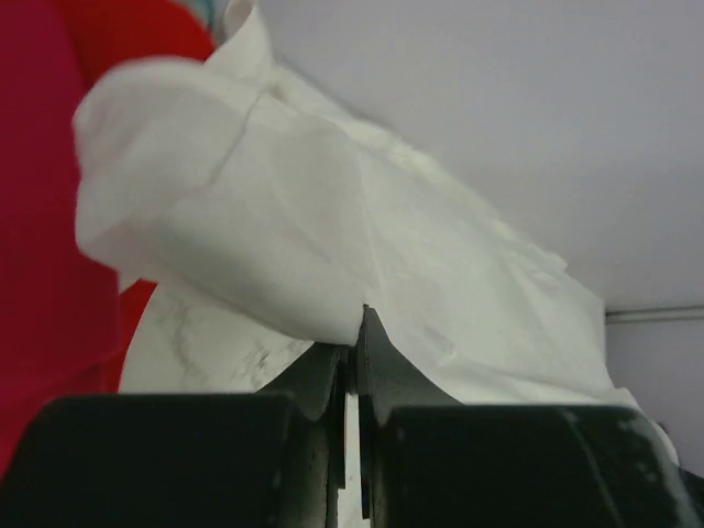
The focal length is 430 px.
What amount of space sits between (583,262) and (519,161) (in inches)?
12.09

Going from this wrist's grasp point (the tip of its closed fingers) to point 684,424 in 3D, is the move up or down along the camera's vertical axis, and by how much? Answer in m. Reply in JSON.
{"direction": "down", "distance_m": 0.255}

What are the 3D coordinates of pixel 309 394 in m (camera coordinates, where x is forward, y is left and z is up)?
(0.077, 0.009, -0.023)

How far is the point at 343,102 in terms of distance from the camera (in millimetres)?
447

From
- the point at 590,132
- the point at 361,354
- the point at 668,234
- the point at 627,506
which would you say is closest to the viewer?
the point at 627,506

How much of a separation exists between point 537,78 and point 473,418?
41.3 centimetres

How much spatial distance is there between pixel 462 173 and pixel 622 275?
1.295ft

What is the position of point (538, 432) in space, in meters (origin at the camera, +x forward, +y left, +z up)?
(0.032, -0.013, -0.012)

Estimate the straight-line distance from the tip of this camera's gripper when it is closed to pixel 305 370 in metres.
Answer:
0.059

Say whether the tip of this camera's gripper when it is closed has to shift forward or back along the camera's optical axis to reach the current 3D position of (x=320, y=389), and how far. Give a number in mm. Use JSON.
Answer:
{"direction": "back", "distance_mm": 70}

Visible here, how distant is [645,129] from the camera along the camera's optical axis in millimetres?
407

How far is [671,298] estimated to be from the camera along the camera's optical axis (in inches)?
30.59

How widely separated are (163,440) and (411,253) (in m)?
0.412

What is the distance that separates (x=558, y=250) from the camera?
0.676m

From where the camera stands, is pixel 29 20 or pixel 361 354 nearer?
pixel 361 354

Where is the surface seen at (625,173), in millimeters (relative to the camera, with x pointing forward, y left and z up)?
(473, -296, 103)

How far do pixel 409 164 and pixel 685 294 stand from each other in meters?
0.607

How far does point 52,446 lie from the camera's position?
0.031 m

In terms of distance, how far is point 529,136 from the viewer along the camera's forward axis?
1.465 feet

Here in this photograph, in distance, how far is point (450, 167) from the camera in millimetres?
521

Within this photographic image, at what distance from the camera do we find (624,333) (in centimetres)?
85.5

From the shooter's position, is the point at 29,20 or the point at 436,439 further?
the point at 29,20

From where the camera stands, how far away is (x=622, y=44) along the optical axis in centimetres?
33.0

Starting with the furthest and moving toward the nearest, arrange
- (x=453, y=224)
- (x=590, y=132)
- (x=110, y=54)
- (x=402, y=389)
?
1. (x=453, y=224)
2. (x=590, y=132)
3. (x=110, y=54)
4. (x=402, y=389)

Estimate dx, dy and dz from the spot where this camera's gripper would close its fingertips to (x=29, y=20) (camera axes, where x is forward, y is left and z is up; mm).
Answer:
(40, 144, 127)

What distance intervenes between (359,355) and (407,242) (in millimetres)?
341

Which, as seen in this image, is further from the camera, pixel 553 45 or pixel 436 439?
pixel 553 45
